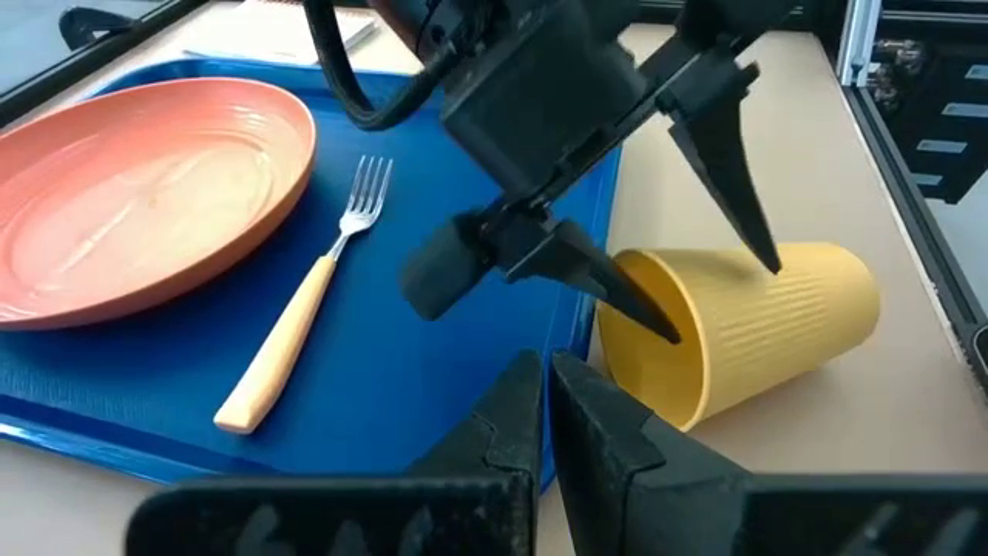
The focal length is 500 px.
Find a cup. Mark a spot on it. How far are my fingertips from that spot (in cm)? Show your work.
Where the fingertips would meet: at (544, 370), depth ≈ 11.0 cm
Cup: at (763, 323), depth ≈ 20.2 cm
Ahead = object depth - fingertip depth = 20.2 - 11.0 = 9.2 cm
Right of the fingertips ≈ 9.8 cm
Down from the fingertips ≈ -0.3 cm
Total distance = √(ahead² + right² + down²) = √(9.2² + 9.8² + (-0.3)²) = 13.4 cm
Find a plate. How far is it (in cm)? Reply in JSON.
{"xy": [156, 176], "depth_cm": 38.1}
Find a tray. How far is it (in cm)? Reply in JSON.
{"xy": [115, 386], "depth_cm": 26.2}
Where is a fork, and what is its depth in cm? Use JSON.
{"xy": [249, 403], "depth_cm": 24.1}
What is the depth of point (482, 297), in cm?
29.4
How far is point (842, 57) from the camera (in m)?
0.46
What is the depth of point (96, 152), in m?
0.40
